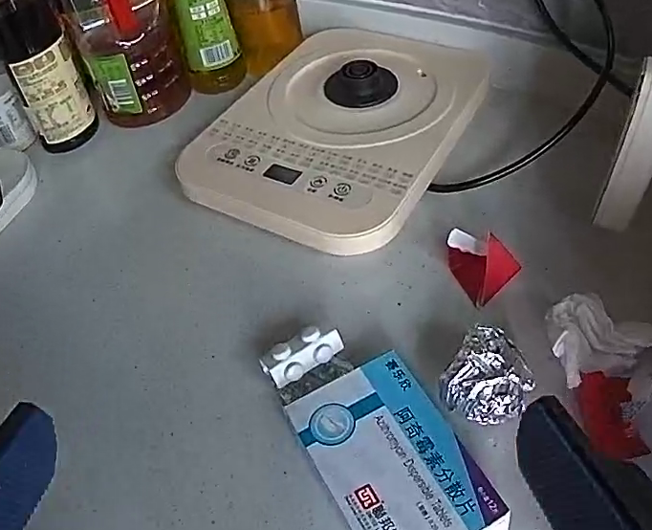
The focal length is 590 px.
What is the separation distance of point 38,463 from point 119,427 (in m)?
0.223

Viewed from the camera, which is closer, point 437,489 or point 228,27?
point 437,489

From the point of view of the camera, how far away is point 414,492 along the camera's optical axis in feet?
0.806

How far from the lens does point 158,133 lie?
479 millimetres

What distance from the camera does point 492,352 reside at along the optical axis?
0.879 feet

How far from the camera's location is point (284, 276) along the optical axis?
14.30 inches

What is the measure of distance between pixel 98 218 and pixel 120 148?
0.084m

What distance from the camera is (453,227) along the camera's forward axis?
1.222 feet

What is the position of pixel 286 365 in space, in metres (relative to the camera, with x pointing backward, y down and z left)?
(-0.296, 0.051, 0.020)

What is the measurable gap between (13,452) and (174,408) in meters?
0.229

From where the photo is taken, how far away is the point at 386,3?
18.77 inches

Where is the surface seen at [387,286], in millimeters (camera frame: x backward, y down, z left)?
(-349, 13, -37)

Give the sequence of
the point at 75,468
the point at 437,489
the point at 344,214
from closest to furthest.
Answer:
the point at 437,489, the point at 75,468, the point at 344,214

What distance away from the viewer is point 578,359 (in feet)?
0.857

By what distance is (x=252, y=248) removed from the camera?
1.250ft

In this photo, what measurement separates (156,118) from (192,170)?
12.1cm

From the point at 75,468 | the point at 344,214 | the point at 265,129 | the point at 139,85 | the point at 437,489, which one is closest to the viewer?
the point at 437,489

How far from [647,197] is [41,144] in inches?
20.22

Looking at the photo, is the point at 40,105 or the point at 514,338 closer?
the point at 514,338

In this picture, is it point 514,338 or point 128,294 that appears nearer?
point 514,338

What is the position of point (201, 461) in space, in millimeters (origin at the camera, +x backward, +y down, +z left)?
(-290, 103, 64)

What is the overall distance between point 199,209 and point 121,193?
7.4 centimetres

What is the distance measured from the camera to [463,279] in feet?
1.121
